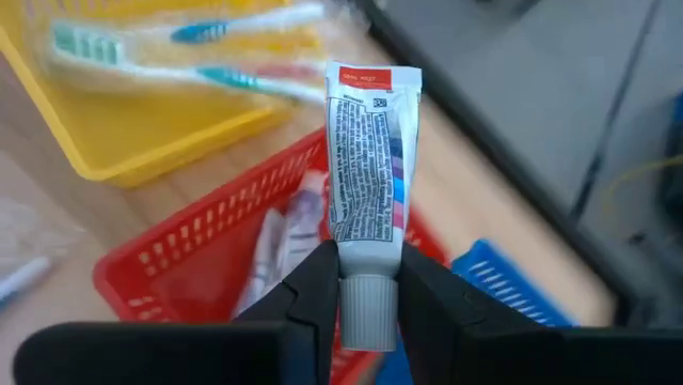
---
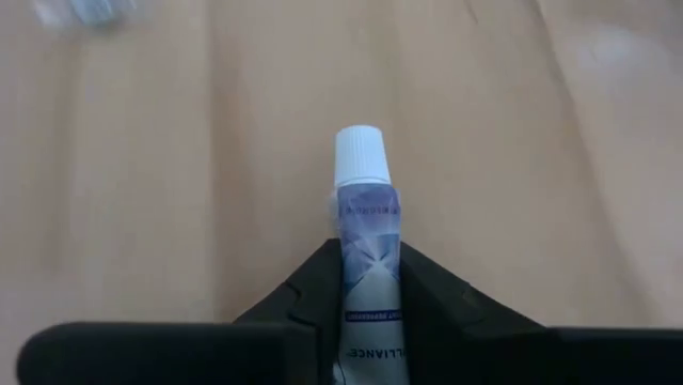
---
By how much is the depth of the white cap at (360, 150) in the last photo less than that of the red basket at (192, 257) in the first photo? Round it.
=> 10 cm
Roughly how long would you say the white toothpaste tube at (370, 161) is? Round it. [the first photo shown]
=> 9 cm
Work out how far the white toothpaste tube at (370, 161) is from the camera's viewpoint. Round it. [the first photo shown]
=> 10 cm
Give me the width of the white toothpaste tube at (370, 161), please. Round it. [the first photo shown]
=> 2 cm
